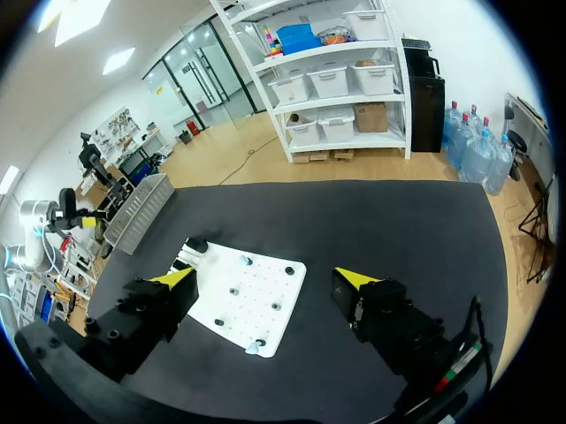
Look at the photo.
Q: Estimate how far the surface at [127, 117] lies from the board at pixel [248, 305] in the physical scene.
A: Approx. 498.5 cm
Q: Which would the camera see as farther away: the board at pixel [248, 305] or the surface at [143, 76]?
A: The surface at [143, 76]
Q: Tell me which of the surface at [309, 358] and the surface at [127, 117] sits nearer to the lens.
A: The surface at [309, 358]
Q: What's the distance from my viewpoint to the surface at [395, 217]?
A: Approx. 26.7 cm
Q: Tell which is farther away: the surface at [121, 136] or the surface at [210, 269].
A: The surface at [121, 136]
